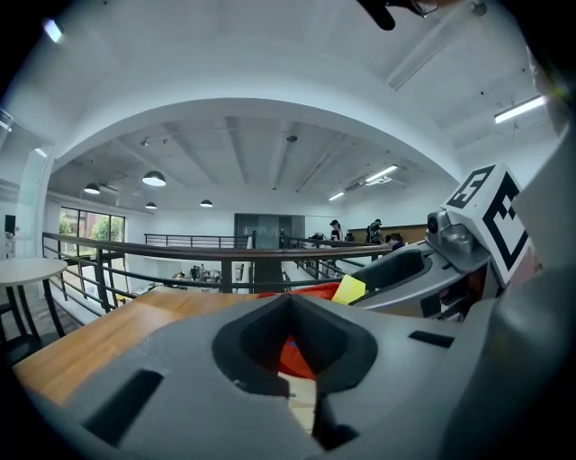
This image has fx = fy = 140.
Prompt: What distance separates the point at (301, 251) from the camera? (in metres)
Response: About 0.913m.

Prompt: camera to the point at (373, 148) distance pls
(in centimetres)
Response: About 307.9cm.

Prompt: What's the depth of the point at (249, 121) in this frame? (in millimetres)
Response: About 2694mm.

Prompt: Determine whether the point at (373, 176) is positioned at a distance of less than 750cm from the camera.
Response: Yes.

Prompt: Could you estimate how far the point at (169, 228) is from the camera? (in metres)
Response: About 5.516m.

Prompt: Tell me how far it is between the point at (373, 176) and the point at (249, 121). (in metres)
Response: About 3.855m.

